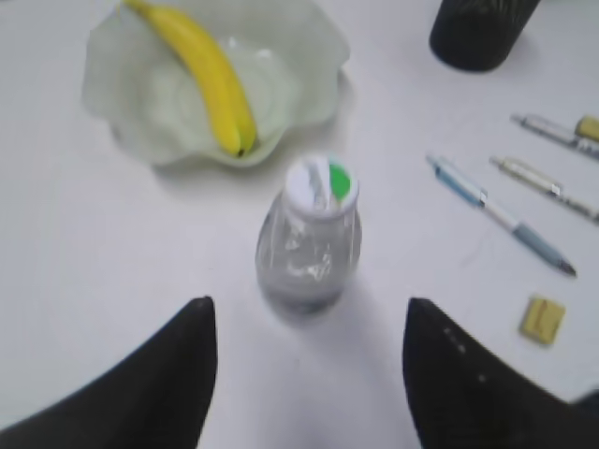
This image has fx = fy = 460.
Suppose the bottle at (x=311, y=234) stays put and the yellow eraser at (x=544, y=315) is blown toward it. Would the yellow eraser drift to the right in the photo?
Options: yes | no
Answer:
no
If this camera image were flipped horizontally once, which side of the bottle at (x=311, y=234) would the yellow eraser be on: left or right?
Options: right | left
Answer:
left
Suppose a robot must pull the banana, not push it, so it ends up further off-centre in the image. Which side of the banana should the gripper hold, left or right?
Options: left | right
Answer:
left
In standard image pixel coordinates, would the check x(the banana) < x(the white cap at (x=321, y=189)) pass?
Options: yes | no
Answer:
yes
